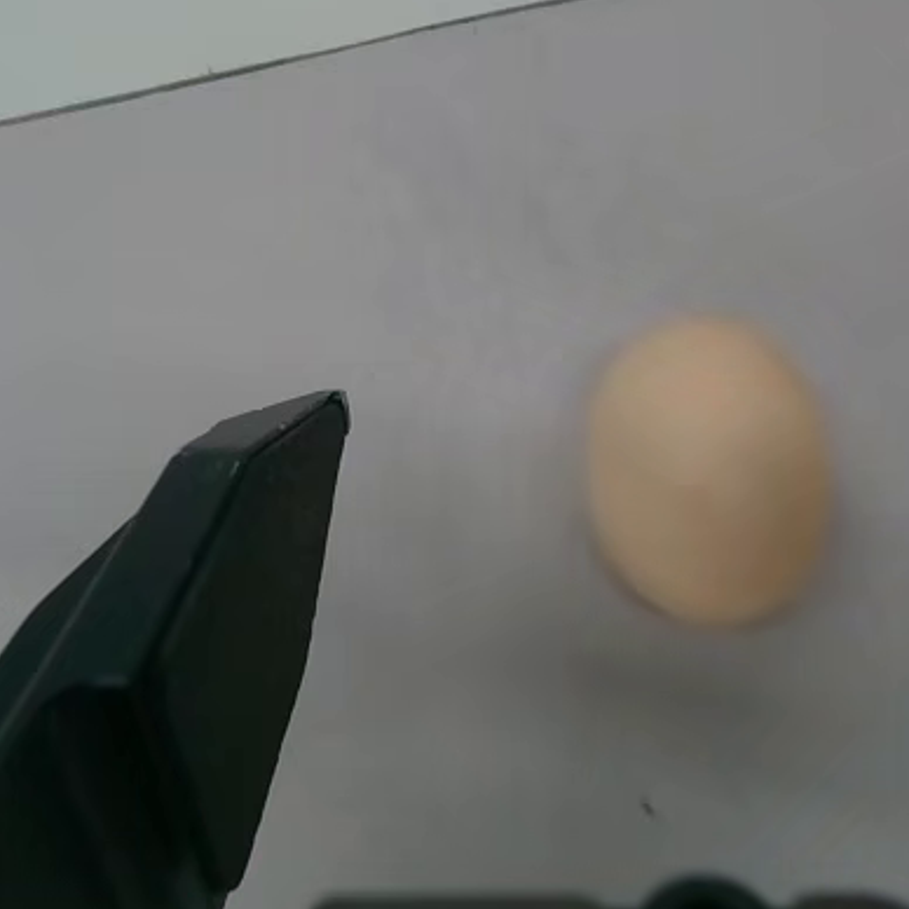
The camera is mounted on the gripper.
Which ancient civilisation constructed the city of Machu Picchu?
The Inca civilisation

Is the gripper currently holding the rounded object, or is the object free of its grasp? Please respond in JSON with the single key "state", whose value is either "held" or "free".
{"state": "free"}

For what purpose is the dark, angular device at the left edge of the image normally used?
Grasping and holding objects

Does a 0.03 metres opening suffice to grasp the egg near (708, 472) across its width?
No

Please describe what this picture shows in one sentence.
A blurry, light-brown, egg-shaped object appears against a plain grey surface, with a dark gripper finger extending into view from the left.

